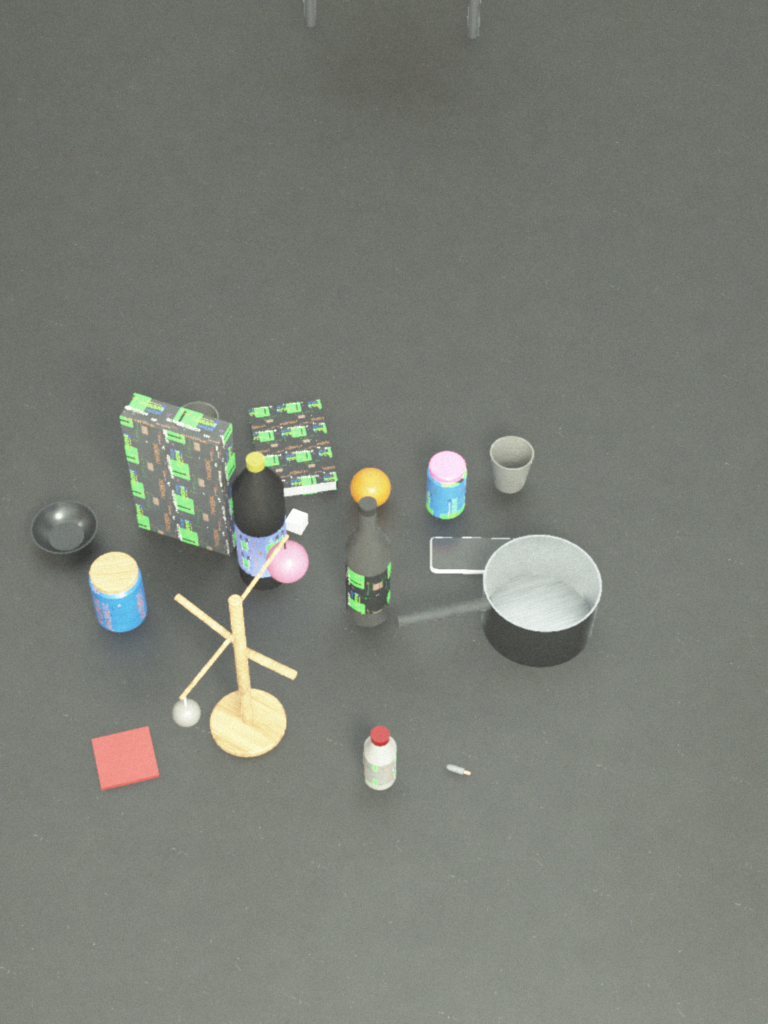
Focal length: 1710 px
whether the box near (181, 472) is farther from the viewer than the point at (242, 217)
Write 1 for yes and 0 for no. -> 0
Given the point at (687, 266) and the jar near (446, 485), return the one farther from the camera. Use a full sentence. -> Ranking the point at (687, 266) and the jar near (446, 485) by depth, the farther comes out as the point at (687, 266).
the depth at the point at (169, 129)? Round it. Use a full sentence. -> The scene depth at the point at (169, 129) is 12 ft.
